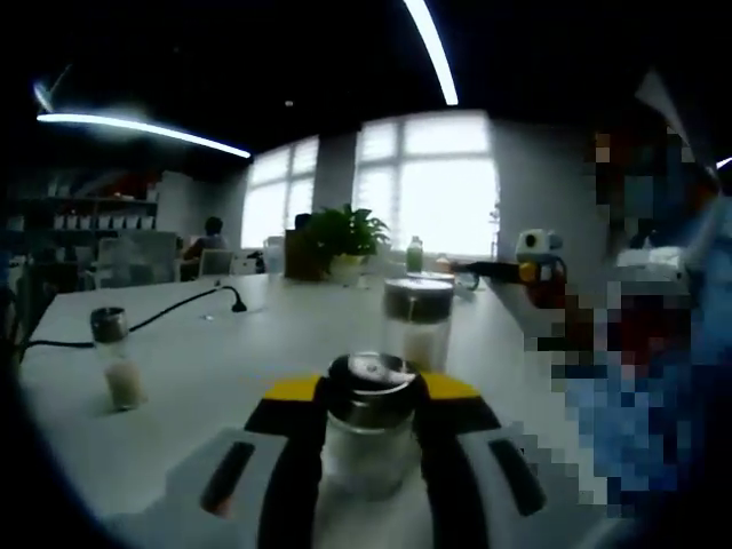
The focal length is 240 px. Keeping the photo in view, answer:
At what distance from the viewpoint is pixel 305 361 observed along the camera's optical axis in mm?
291

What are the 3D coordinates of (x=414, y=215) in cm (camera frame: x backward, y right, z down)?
(-265.7, 47.6, -63.6)

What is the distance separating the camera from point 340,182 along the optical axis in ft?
9.934

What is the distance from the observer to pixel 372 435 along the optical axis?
9.6 cm

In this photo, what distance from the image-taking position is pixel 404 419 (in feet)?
0.329

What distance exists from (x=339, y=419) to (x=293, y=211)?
369.5cm

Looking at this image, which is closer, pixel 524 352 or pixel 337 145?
pixel 524 352

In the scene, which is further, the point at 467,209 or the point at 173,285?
the point at 467,209

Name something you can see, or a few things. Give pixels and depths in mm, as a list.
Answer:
- seasoning bottle (368, 430): 96 mm
- white table (229, 343): 310 mm

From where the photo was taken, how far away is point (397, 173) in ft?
8.912

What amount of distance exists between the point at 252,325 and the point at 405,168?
8.840 feet

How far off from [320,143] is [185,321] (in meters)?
3.464

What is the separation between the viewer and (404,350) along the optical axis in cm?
17.0

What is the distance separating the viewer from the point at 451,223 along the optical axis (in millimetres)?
2488

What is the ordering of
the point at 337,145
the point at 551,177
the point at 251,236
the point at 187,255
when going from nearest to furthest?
1. the point at 551,177
2. the point at 187,255
3. the point at 337,145
4. the point at 251,236

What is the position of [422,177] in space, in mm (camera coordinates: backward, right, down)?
(-2588, 576, -1084)

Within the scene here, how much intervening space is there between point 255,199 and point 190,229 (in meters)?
1.780

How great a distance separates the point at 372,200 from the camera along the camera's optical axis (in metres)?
2.876
